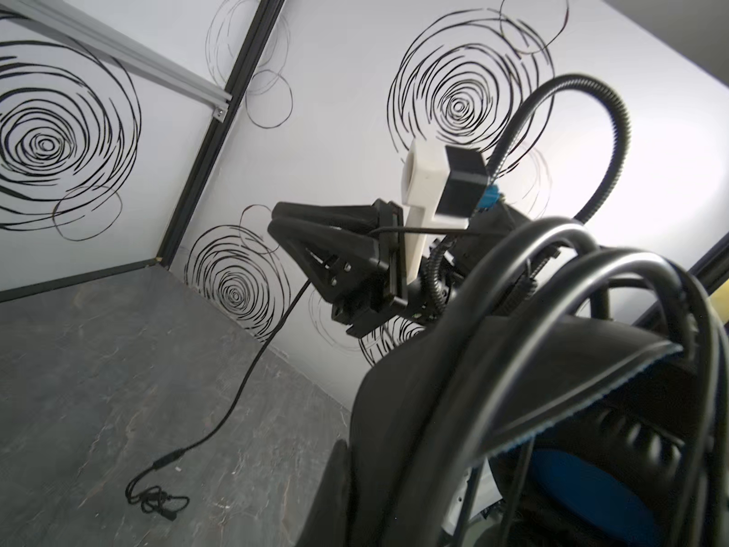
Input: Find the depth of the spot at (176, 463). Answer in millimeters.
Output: 442
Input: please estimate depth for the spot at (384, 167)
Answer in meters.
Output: 0.690
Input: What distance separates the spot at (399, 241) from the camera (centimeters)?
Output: 24.1
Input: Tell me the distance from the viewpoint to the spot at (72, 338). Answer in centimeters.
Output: 49.5
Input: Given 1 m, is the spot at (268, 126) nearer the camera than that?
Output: yes
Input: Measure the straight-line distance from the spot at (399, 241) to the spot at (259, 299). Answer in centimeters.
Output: 65.6
